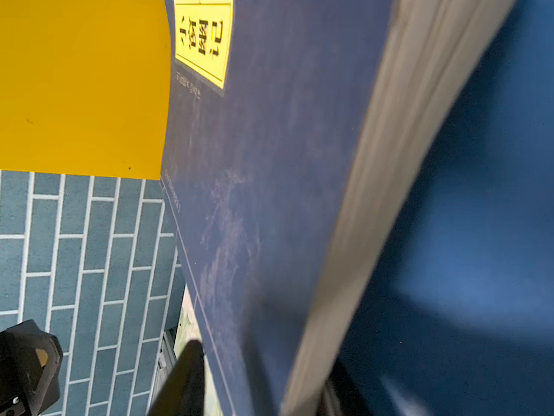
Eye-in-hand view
[request] To line up with the book at 332,37, does the gripper go right or left?
[reply] Right
[request] Looking at this image, would you say the blue cover at 261,141 sits within 26 millimeters of the gripper's fingertips in a direct line? (Y/N)
[reply] N
[request] Based on this camera view, which vertical direction (down or up) increases the gripper's clearance from the book at 332,37?
[reply] Down
